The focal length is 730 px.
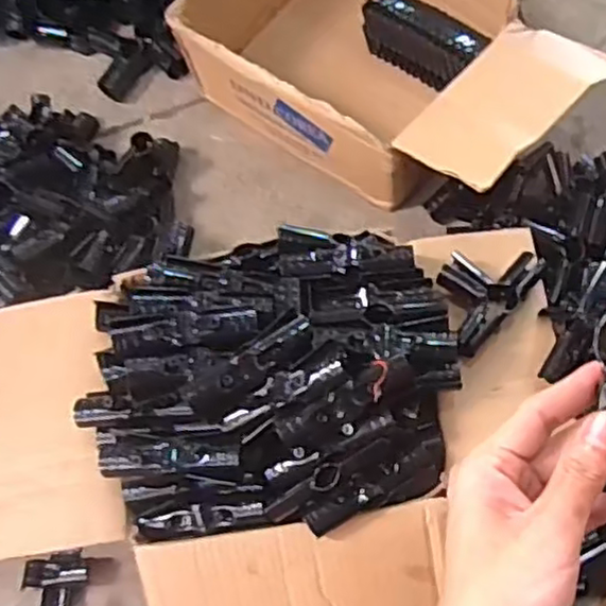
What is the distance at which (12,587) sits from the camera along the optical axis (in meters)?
0.825

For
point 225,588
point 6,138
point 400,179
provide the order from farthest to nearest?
point 6,138, point 400,179, point 225,588

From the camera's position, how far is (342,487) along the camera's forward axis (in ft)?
2.163

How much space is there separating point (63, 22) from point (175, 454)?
70.8 cm

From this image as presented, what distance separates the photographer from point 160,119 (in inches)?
42.91

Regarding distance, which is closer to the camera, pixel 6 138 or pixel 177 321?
pixel 177 321

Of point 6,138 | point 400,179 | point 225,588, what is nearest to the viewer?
point 225,588

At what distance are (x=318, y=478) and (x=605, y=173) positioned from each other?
489 millimetres

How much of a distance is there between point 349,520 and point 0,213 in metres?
0.564

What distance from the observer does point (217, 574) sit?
2.243 ft

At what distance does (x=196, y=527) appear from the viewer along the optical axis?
0.704 metres

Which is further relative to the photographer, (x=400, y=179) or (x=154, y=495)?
(x=400, y=179)

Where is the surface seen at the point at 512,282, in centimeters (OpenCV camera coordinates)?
(21.4, -1.9, 73.5)

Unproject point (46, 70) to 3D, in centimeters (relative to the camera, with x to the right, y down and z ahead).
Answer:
(-33.6, -30.0, 114.7)

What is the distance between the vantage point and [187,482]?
716mm

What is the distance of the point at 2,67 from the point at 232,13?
341mm

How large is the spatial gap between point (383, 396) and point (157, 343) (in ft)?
0.697

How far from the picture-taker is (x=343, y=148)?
933mm

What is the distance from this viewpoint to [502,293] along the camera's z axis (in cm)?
73.6

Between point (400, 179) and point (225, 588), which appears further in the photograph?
point (400, 179)

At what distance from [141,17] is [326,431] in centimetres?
71.5

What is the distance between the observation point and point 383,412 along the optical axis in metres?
0.650

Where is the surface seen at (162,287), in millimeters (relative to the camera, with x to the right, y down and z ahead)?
(-130, -9, 755)
